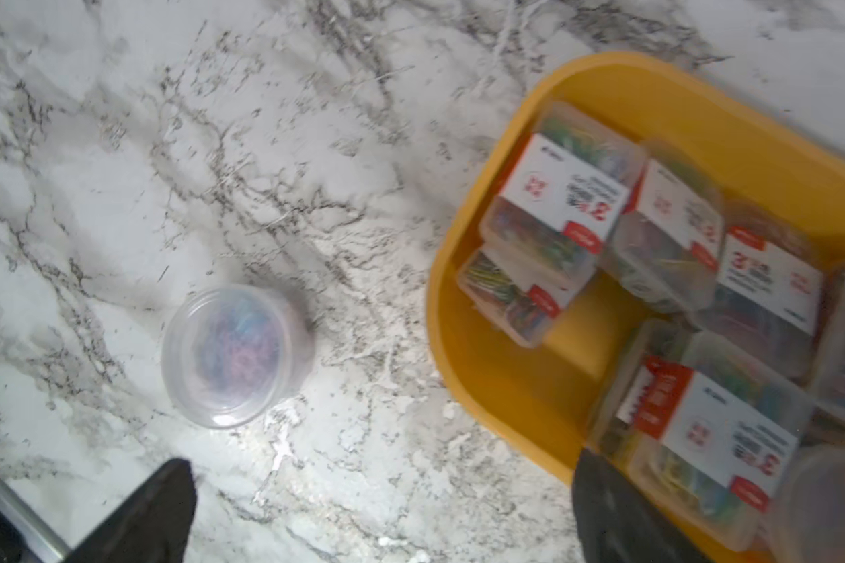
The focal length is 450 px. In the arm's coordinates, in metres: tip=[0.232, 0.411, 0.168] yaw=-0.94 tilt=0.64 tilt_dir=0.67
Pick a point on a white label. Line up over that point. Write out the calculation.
White label: pixel (557, 187)
Where the gripper would land: (397, 382)
Offset right in the image ≈ 0.073 m
Offset up in the image ≈ 0.088 m
Image right, in the arm's axes = (cos(yaw), sin(yaw)) = (cos(-0.94), sin(-0.94)) = (0.590, -0.808)
Image up, in the arm's axes = (-sin(yaw), cos(yaw)) = (0.808, 0.590)
Move = offset right × image right + offset up × image up = 0.073 × (0.590, -0.808) + 0.088 × (0.808, 0.590) = (0.114, -0.007) m
Target = tip + move = (0.232, 0.411) + (0.114, -0.007) = (0.346, 0.404) m
Distance to move = √(0.114² + (-0.007)²) = 0.114 m
Already lined up (within 0.02 m)? 0.114 ≥ 0.02, so no
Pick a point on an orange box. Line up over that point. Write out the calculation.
Orange box: pixel (530, 394)
Where the gripper would land: (397, 382)
Offset right in the image ≈ 0.070 m
Offset up in the image ≈ -0.004 m
Image right, in the arm's axes = (cos(yaw), sin(yaw)) = (cos(-0.94), sin(-0.94)) = (0.590, -0.808)
Image up, in the arm's axes = (-sin(yaw), cos(yaw)) = (0.808, 0.590)
Move = offset right × image right + offset up × image up = 0.070 × (0.590, -0.808) + (-0.004) × (0.808, 0.590) = (0.038, -0.059) m
Target = tip + move = (0.232, 0.411) + (0.038, -0.059) = (0.270, 0.352) m
Distance to move = √(0.038² + (-0.059)²) = 0.070 m
Already lined up (within 0.02 m)? 0.070 ≥ 0.02, so no
